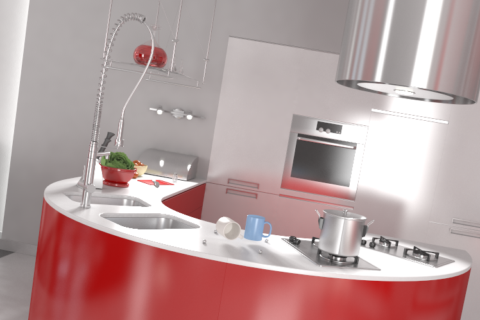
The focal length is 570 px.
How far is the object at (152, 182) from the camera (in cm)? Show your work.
Edge pixels: (136, 180), (173, 184)
True size ≈ 25.6 cm
Size in the image = √((173 − 136)² + (184 − 180)²) = 37 px
Depth = focal length × true size ÷ size in the image = 570 × 25.6 ÷ 37 = 394.4 cm
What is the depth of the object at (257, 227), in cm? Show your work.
Edge pixels: (245, 227), (271, 227)
True size ≈ 11.7 cm
Size in the image = 271 − 245 = 26 px
Depth = focal length × true size ÷ size in the image = 570 × 11.7 ÷ 26 = 256.5 cm
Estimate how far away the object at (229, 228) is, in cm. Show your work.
Edge pixels: (216, 222), (239, 234)
True size ≈ 11.2 cm
Size in the image = √((239 − 216)² + (234 − 222)²) = 26 px
Depth = focal length × true size ÷ size in the image = 570 × 11.2 ÷ 26 = 245.5 cm
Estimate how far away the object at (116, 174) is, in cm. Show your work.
Edge pixels: (101, 168), (135, 172)
True size ≈ 21.4 cm
Size in the image = √((135 − 101)² + (172 − 168)²) = 34 px
Depth = focal length × true size ÷ size in the image = 570 × 21.4 ÷ 34 = 358.8 cm
